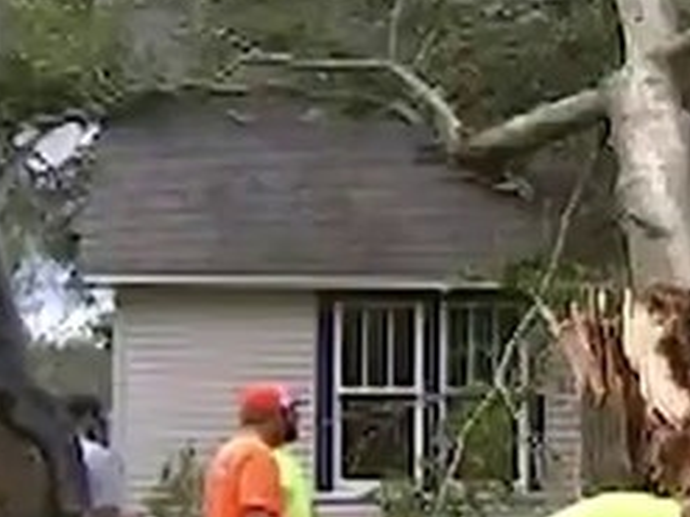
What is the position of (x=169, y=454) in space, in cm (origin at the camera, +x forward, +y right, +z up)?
(2286, -131, -146)

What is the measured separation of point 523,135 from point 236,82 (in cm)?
242

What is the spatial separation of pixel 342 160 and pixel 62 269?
356cm

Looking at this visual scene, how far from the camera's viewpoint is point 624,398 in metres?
15.2

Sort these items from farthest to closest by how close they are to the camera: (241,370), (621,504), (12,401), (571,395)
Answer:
(241,370) → (571,395) → (621,504) → (12,401)

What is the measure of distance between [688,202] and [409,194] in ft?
14.2

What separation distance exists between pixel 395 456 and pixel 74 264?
363 cm

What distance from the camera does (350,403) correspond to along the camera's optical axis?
23.2 m

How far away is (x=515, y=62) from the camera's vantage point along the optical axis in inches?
892

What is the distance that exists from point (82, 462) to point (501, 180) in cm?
1678

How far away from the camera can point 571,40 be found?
22206mm

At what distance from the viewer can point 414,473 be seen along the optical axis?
67.6ft

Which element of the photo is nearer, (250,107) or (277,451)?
(277,451)

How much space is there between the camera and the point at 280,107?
81.5 ft

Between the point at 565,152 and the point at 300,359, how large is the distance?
8.44ft

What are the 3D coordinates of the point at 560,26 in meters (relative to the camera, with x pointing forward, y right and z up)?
(22.15, 1.57, 1.69)

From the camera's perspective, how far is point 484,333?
2326 cm

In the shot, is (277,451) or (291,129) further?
(291,129)

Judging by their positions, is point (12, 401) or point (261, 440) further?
point (261, 440)

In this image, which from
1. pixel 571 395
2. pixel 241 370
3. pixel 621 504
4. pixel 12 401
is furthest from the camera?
pixel 241 370

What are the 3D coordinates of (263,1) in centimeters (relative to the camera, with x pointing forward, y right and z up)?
(2267, -60, 191)

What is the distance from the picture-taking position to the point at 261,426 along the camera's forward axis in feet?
40.9

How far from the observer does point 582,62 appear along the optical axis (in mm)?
22405
